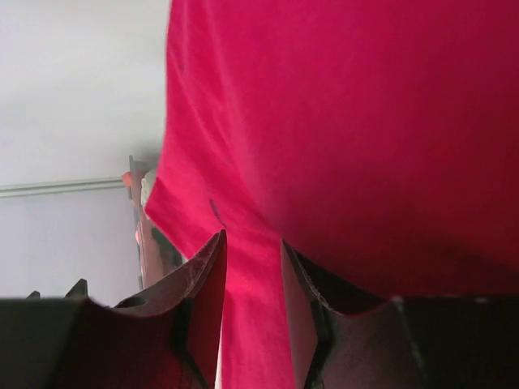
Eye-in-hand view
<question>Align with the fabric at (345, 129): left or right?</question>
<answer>right</answer>
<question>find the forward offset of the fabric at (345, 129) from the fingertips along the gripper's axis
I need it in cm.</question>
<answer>0.6</answer>
